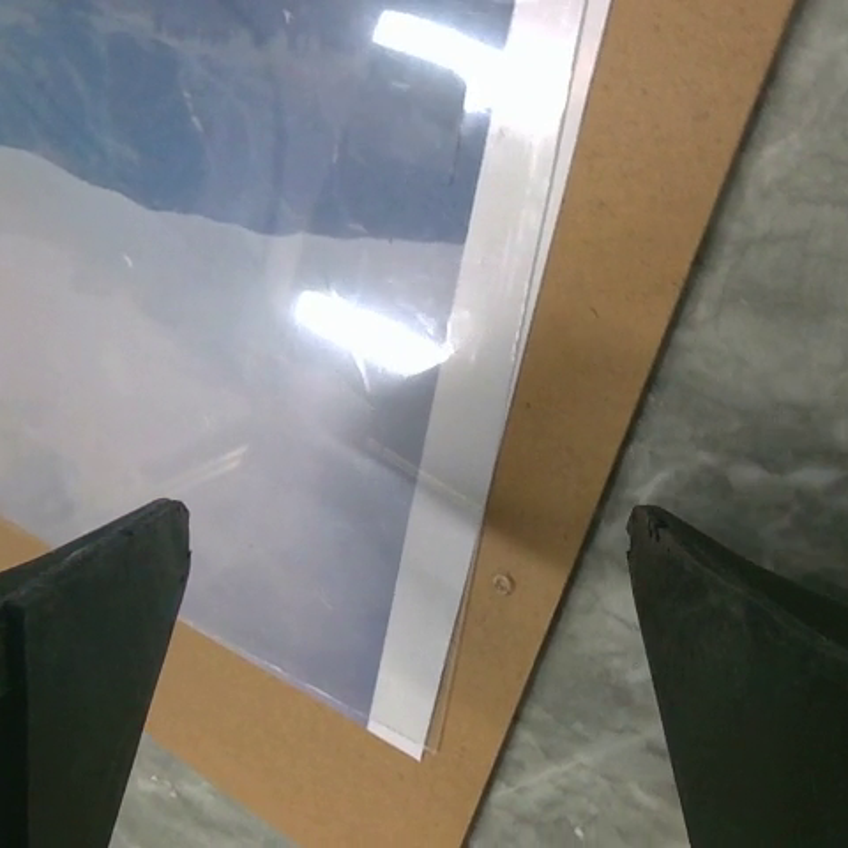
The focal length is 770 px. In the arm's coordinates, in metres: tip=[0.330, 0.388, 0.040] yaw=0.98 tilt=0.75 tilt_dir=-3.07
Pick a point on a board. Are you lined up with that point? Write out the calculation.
Board: pixel (626, 265)
Going straight down, the gripper lands at: (452, 484)
Offset right in the picture ~ 0.035 m
Offset up in the picture ~ 0.047 m
Picture right, in the arm's axes = (cos(yaw), sin(yaw)) = (cos(0.98), sin(0.98)) = (0.557, 0.830)
Picture up, in the arm's axes = (-sin(yaw), cos(yaw)) = (-0.830, 0.557)
Move = offset right * picture right + offset up * picture up = 0.035 * (0.557, 0.830) + 0.047 * (-0.830, 0.557) = (-0.020, 0.055) m
Target = tip + move = (0.330, 0.388) + (-0.020, 0.055) = (0.310, 0.443) m
Distance to move = sqrt((-0.020)**2 + 0.055**2) = 0.059 m
Lined up (within 0.02 m)? 0.059 >= 0.02, so no
